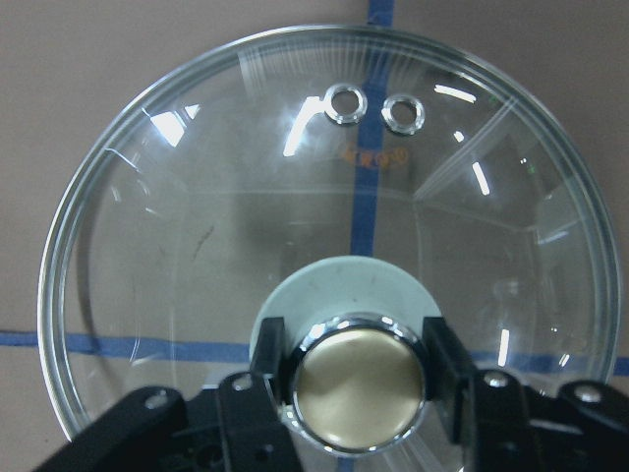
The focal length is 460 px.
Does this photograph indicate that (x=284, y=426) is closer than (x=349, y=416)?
Yes

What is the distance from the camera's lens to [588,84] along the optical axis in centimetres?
19.2

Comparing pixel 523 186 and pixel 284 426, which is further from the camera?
pixel 523 186

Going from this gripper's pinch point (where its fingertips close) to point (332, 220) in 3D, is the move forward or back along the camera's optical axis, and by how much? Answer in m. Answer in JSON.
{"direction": "forward", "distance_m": 0.042}

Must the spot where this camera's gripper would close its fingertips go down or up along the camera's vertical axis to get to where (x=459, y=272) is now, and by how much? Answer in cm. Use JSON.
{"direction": "up", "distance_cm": 2.1}

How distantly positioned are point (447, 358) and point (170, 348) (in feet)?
0.448

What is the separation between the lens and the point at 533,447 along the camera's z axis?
3.17 inches

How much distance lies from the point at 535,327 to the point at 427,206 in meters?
0.077

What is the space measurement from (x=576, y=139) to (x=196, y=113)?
0.162m

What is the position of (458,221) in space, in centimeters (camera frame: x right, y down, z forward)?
(6.0, -0.6, 20.3)

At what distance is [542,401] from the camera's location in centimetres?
10.6

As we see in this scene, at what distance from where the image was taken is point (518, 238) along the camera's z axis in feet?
0.675

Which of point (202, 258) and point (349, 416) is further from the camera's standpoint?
point (202, 258)

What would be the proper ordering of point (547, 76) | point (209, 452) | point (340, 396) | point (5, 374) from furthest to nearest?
point (5, 374) → point (547, 76) → point (340, 396) → point (209, 452)

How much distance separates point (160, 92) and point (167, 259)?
71mm

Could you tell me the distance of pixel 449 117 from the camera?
19.4cm

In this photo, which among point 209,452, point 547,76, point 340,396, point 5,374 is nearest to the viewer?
point 209,452

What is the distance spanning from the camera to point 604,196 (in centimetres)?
20.2

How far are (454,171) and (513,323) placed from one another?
0.076m

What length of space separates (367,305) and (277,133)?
88 mm

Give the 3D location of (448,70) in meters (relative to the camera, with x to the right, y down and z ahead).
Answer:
(0.052, -0.068, 0.190)

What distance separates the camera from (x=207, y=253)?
204 millimetres

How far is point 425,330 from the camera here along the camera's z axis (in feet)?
0.482

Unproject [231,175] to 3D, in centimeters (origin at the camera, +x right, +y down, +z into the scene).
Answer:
(-3.9, -2.5, 19.7)

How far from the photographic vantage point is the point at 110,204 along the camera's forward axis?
200 mm

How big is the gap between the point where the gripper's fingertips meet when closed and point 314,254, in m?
0.055

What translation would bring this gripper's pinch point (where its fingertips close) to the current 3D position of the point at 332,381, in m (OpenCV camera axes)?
(-0.009, 0.002, -0.032)
